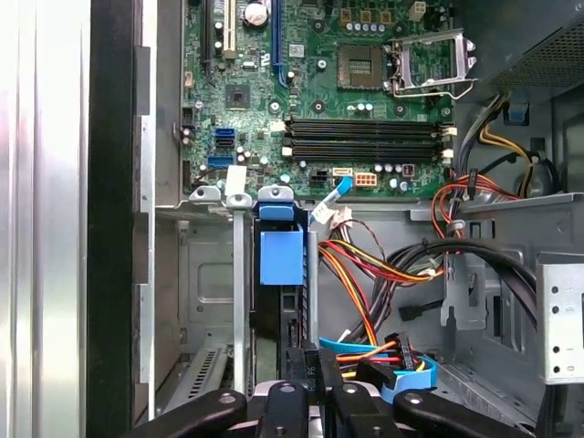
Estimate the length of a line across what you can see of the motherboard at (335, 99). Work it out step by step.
Physical size: about 24.5 cm
Edges: (182, 99), (450, 99)
Size in pixels = 450 - 182 = 268 px
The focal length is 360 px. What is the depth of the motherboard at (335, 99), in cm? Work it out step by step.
Distance from the camera = focal length * physical size / size in pixels = 360 * 24.5 / 268 = 32.9 cm
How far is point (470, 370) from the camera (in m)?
0.312
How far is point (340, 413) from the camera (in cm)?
9.9
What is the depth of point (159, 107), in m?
0.253
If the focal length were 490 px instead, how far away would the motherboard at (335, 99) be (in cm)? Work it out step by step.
Distance from the camera = focal length * physical size / size in pixels = 490 * 24.5 / 268 = 44.8 cm
